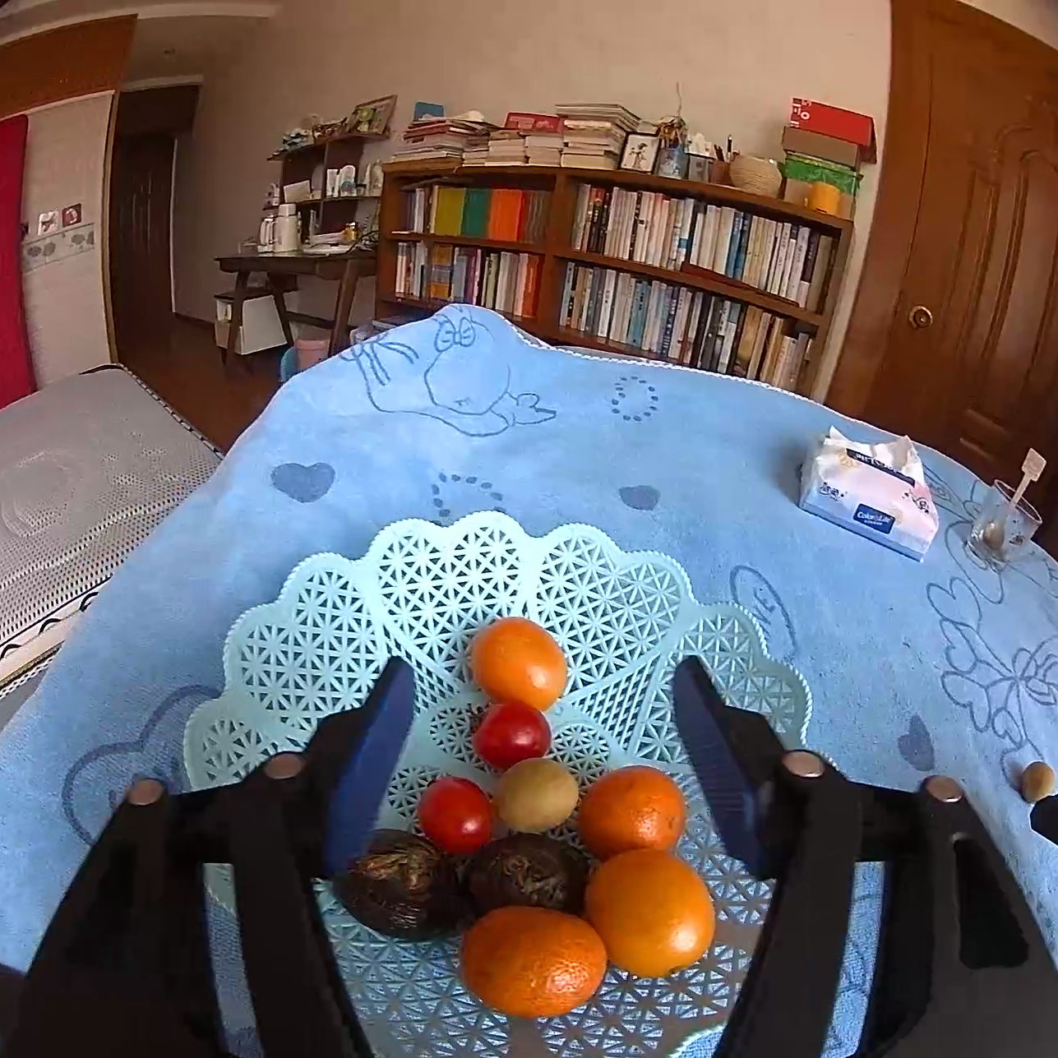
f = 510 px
Input: If the tissue pack were turned to face toward the orange located at (x=529, y=963), which way would it face in the image, left or right?
Output: Left.
Input: Should a rope on the tissue pack be pulled leftwards to centre it in the frame?
Output: Yes.
Input: If the left arm grips the tissue pack across its width and the right arm grips the red tomato located at (x=515, y=732) the same way, which arm's gripper is open wider, left arm or right arm?
Output: Left arm.
